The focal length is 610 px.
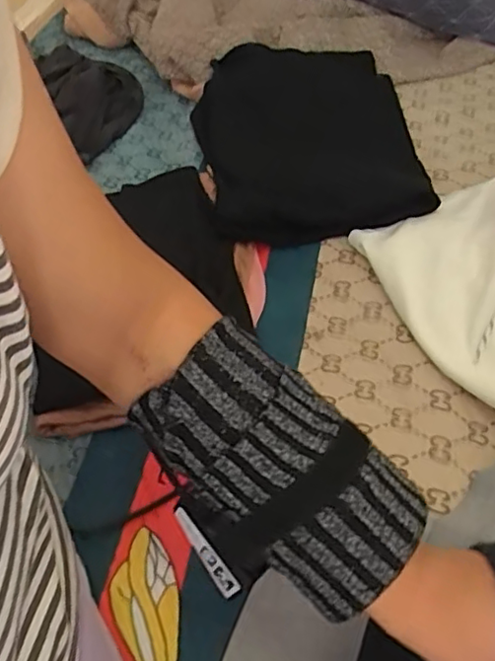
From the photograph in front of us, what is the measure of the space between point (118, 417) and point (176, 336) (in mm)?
266

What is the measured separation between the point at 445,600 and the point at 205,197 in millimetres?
519

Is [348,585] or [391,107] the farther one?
[391,107]

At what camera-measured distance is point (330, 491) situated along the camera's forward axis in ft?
1.114

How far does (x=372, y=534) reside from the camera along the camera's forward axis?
0.336 metres

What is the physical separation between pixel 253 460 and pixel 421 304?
0.357m

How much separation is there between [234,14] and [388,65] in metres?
0.319

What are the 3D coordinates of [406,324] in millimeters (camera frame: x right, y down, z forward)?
(171, -7, 644)

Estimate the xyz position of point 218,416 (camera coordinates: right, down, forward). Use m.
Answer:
(-0.016, 0.047, 0.346)

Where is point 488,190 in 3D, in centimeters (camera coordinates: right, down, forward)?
(28.3, -16.4, 68.6)

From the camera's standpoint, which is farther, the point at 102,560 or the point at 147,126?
the point at 147,126

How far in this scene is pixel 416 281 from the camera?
0.641 m

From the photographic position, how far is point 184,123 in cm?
87.8

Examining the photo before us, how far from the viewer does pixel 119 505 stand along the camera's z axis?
557 mm

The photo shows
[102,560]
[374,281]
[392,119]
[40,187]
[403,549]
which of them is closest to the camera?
[40,187]

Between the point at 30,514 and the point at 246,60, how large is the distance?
2.315ft

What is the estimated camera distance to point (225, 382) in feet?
1.150

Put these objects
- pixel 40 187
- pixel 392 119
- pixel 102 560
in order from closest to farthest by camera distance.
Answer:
pixel 40 187 < pixel 102 560 < pixel 392 119

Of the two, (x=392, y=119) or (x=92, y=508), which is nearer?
(x=92, y=508)

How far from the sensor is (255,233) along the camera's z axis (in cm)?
69.5

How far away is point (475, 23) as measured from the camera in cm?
92.4

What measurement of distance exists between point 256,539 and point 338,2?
36.76 inches

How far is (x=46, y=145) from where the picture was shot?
280 millimetres
